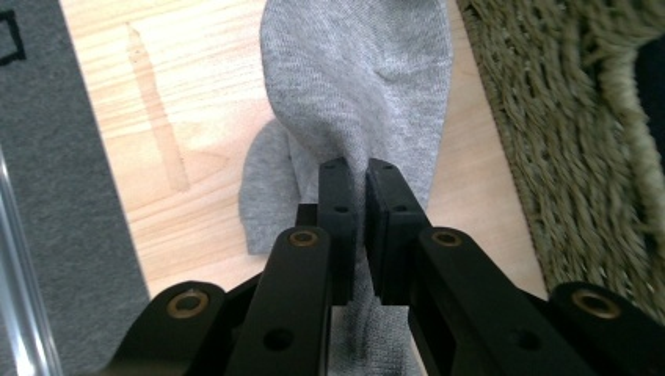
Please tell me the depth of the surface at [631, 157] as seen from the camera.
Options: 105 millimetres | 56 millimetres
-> 105 millimetres
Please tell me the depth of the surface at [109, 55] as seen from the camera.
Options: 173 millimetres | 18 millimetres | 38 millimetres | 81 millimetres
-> 173 millimetres
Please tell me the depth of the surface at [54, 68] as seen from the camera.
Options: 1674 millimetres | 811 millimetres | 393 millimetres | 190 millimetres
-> 811 millimetres
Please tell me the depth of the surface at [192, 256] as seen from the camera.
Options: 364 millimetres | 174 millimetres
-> 174 millimetres
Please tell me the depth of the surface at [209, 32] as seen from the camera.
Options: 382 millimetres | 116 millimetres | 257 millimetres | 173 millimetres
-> 173 millimetres
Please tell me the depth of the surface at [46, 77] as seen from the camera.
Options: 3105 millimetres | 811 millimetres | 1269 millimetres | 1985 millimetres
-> 811 millimetres
